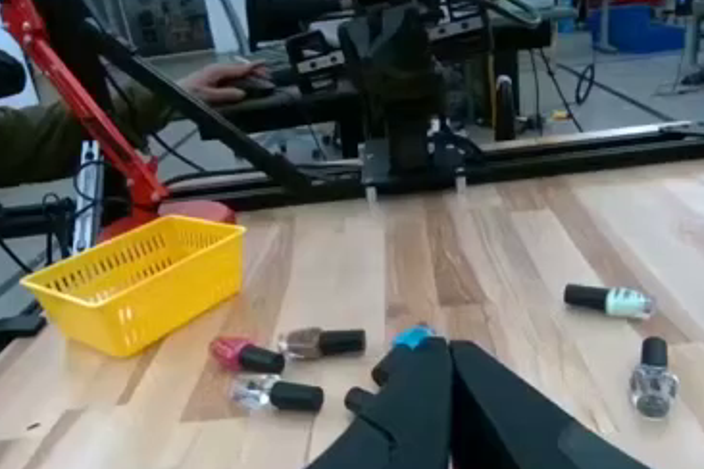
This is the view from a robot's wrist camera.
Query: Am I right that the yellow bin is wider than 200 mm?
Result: No
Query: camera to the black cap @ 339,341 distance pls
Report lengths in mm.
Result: Around 445 mm
